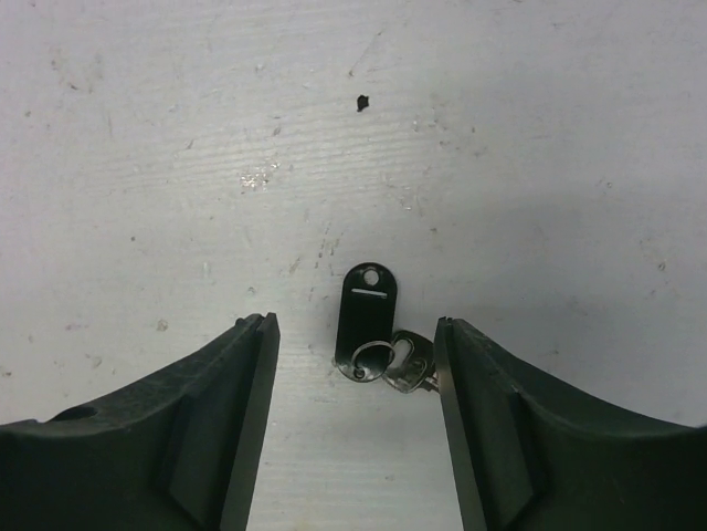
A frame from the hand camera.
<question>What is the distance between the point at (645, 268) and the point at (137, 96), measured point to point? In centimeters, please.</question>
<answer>About 21.2 cm, straight-line.</answer>
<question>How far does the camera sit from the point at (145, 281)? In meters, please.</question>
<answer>Estimated at 0.207 m.</answer>
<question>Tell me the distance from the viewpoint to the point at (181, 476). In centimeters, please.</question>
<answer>The camera is 7.6 cm from the point at (181, 476).</answer>
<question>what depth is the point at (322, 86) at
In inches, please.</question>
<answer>7.3 in from the camera.</answer>
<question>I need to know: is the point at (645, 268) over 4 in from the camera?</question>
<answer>yep</answer>
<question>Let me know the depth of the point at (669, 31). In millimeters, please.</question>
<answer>166 mm from the camera.</answer>
